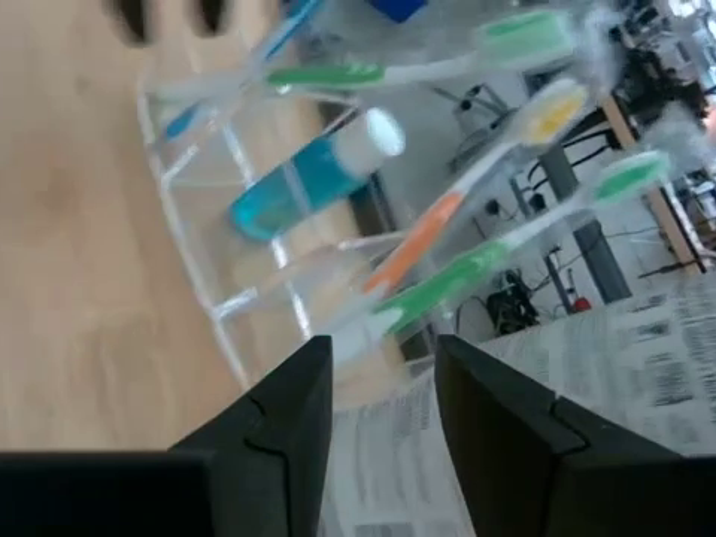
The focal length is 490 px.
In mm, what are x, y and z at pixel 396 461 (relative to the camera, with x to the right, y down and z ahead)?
(15, 76, 189)

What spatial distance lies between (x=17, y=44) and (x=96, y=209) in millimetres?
76

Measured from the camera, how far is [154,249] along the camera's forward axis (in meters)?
0.203

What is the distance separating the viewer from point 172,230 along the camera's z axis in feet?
0.700

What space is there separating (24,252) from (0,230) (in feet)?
0.034

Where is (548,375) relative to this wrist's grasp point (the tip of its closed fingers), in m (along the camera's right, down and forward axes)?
(0.058, 0.016, 0.053)

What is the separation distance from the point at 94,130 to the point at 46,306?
0.083 metres

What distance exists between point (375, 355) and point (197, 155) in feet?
0.488

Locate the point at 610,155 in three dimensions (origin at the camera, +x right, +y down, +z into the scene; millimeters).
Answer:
(1465, -654, 2855)

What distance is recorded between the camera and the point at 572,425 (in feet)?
0.215

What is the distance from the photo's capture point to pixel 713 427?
131 mm

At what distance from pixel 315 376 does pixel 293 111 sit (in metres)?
0.269

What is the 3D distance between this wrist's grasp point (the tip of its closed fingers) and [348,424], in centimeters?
11.9

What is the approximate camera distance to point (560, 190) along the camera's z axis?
94.71 inches

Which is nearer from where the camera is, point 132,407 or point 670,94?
point 132,407

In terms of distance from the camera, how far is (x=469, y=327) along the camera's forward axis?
218.5cm

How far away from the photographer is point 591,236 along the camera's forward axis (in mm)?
2326

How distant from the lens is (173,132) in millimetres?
235

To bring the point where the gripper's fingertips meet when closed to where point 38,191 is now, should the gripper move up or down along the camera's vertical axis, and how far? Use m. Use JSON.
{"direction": "up", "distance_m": 0.048}

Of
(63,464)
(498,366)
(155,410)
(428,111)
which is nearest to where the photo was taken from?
(63,464)

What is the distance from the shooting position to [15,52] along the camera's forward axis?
18.8cm

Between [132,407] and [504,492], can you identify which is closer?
[504,492]

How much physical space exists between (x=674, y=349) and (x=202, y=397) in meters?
0.166

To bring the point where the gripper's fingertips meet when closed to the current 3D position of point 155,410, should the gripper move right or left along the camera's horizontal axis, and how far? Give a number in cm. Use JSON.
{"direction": "left", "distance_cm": 8.2}

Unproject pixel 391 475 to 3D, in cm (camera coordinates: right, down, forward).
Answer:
(1.3, 8.1, 18.9)

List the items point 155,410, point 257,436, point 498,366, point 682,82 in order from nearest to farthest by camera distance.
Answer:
point 257,436 → point 498,366 → point 155,410 → point 682,82

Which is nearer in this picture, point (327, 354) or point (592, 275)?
point (327, 354)
